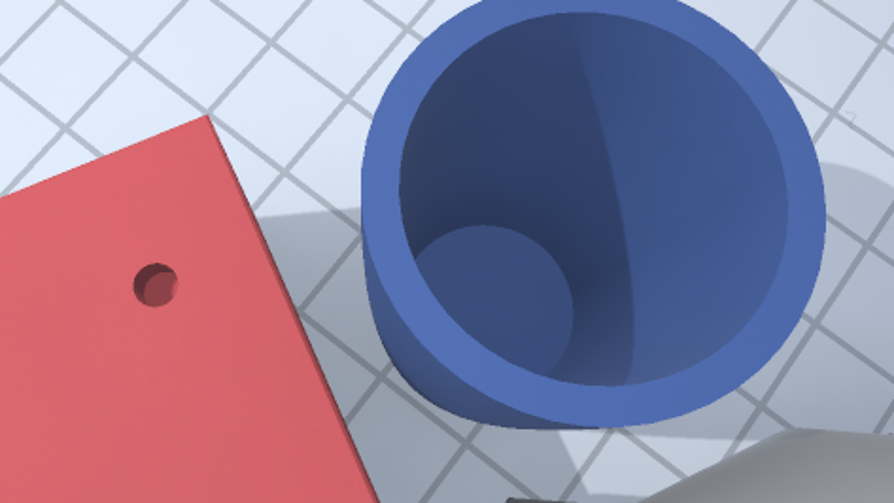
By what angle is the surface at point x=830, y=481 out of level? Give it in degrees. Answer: 57
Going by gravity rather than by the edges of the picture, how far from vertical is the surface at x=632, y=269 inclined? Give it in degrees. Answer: 3
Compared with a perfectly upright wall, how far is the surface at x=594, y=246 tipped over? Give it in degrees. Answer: 4
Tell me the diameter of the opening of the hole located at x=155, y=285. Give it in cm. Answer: 0.7
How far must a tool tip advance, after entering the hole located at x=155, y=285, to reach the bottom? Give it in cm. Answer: 0.6
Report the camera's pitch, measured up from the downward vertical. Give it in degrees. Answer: 15
